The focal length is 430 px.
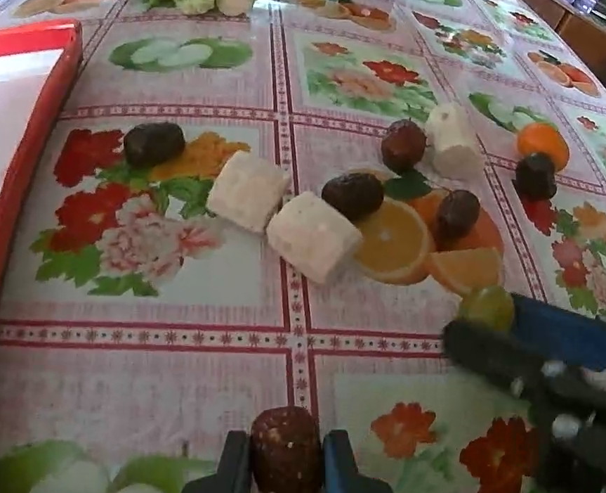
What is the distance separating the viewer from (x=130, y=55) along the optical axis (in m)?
0.230

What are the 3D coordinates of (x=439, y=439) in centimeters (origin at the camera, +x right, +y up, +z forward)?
(4.9, -6.5, 13.4)

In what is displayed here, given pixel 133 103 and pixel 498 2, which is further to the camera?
pixel 498 2

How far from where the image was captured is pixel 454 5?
0.425 m

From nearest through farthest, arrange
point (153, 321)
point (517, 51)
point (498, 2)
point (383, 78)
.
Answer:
point (153, 321) < point (383, 78) < point (517, 51) < point (498, 2)

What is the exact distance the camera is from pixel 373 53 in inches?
11.33

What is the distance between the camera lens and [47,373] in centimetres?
11.7

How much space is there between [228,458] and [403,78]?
10.27 inches

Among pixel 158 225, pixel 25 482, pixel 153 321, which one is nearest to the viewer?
pixel 25 482

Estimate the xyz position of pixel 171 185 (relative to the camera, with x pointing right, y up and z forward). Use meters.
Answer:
(-0.054, 0.027, 0.174)

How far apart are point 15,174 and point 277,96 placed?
14.1 cm

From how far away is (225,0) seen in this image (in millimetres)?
269

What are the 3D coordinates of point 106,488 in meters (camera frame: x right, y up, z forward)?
(-0.058, -0.068, 0.102)

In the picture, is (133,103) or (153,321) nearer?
(153,321)

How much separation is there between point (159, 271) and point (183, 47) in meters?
0.166

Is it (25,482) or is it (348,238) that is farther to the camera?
(348,238)

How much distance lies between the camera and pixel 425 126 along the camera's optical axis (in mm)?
220

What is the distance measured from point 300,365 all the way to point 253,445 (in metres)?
0.038

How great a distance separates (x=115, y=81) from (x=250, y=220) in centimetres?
13.2

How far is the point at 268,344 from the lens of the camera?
14.1 cm

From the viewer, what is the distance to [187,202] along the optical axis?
17.0 centimetres

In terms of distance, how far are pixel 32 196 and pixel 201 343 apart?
0.329 feet

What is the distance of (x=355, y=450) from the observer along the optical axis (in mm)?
125
